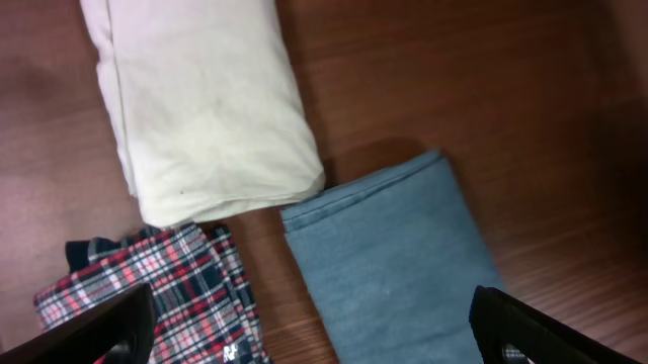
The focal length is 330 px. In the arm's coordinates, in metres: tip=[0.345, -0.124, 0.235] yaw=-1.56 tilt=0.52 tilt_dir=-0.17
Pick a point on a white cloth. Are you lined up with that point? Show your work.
White cloth: pixel (217, 151)
Where the gripper would land: (298, 238)
Offset right in the image ≈ -0.075 m
Offset up in the image ≈ 0.080 m
Image right, in the arm's axes = (cos(yaw), sin(yaw)) = (cos(-1.56), sin(-1.56)) = (0.011, -1.000)
Image up, in the arm's axes = (-sin(yaw), cos(yaw)) = (1.000, 0.011)
Move = offset right × image right + offset up × image up = -0.075 × (0.011, -1.000) + 0.080 × (1.000, 0.011) = (0.079, 0.076) m
Goal = tip + move = (0.345, -0.124) + (0.079, 0.076) = (0.424, -0.048) m
Length of the move = √(0.079² + 0.076²) = 0.110 m
Lined up (within 0.02 m)? 0.110 ≥ 0.02, so no
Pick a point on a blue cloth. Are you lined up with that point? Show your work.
Blue cloth: pixel (392, 256)
Where the gripper would land: (298, 238)
Offset right in the image ≈ 0.086 m
Offset up in the image ≈ -0.017 m
Image right, in the arm's axes = (cos(yaw), sin(yaw)) = (cos(-1.56), sin(-1.56)) = (0.011, -1.000)
Image up, in the arm's axes = (-sin(yaw), cos(yaw)) = (1.000, 0.011)
Move = offset right × image right + offset up × image up = 0.086 × (0.011, -1.000) + (-0.017) × (1.000, 0.011) = (-0.016, -0.086) m
Goal = tip + move = (0.345, -0.124) + (-0.016, -0.086) = (0.329, -0.210) m
Length of the move = √((-0.016)² + (-0.086)²) = 0.087 m
Lined up (within 0.02 m)? 0.087 ≥ 0.02, so no
